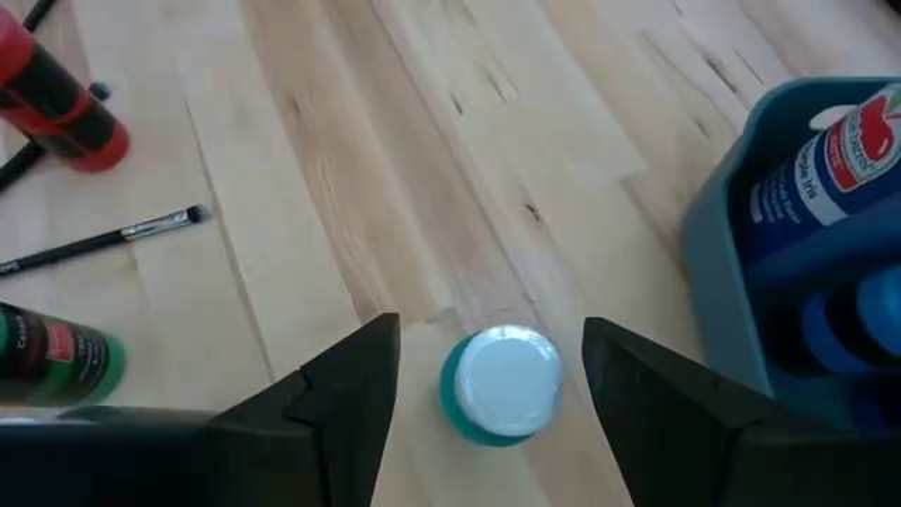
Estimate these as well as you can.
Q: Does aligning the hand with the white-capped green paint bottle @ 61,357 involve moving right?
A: No
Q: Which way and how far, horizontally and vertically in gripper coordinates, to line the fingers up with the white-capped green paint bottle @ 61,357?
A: You'd move 15.1 cm left and 3.6 cm down.
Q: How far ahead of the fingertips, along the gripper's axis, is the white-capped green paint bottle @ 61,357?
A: It's 4.4 cm.
